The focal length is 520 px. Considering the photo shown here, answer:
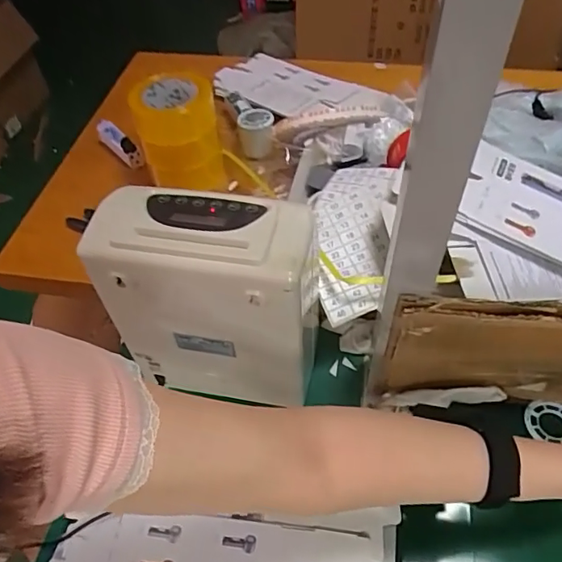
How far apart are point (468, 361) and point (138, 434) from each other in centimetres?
36.0

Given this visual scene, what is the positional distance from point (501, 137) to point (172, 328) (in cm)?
55.3

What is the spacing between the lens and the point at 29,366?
0.21 metres

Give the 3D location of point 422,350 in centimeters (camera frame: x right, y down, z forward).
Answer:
(13.6, 6.6, 50.1)

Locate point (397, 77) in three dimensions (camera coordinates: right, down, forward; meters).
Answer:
(0.209, -0.366, 0.933)

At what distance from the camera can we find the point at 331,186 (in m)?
0.63

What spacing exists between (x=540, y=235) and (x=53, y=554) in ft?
1.86

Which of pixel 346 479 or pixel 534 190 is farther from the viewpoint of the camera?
pixel 534 190

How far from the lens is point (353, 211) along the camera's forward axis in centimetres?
60.1

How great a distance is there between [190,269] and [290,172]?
41.6cm

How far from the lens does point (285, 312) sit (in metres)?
0.42

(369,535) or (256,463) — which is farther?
(369,535)

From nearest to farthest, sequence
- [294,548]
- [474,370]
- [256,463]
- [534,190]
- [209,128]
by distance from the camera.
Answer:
[256,463] < [294,548] < [474,370] < [534,190] < [209,128]

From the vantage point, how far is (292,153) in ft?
2.36

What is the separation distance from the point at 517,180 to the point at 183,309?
394 millimetres

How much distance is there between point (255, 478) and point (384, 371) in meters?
0.31

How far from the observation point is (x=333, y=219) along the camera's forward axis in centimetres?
60.5

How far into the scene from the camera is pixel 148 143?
0.74 meters

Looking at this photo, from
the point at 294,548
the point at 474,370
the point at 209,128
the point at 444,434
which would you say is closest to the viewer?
the point at 444,434

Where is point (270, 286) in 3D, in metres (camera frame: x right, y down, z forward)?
(-0.008, 0.004, 0.401)

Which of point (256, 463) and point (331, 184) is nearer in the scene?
point (256, 463)

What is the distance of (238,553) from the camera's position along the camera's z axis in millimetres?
471

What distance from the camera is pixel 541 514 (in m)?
0.58
